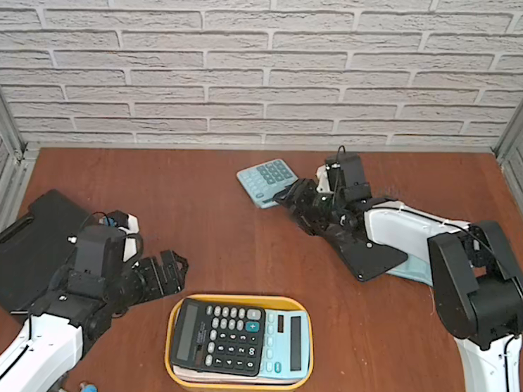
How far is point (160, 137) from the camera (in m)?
1.255
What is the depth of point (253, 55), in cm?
107.9
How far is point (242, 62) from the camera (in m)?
1.092
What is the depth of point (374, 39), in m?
1.048
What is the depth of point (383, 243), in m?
0.771
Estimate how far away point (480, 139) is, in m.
1.254
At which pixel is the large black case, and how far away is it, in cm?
(13, 264), 96.5 cm
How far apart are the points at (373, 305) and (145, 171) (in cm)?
58.2
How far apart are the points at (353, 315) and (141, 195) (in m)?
0.522
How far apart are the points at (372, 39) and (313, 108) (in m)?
0.205
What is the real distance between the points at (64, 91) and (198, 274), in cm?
52.1
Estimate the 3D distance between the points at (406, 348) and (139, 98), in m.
0.767
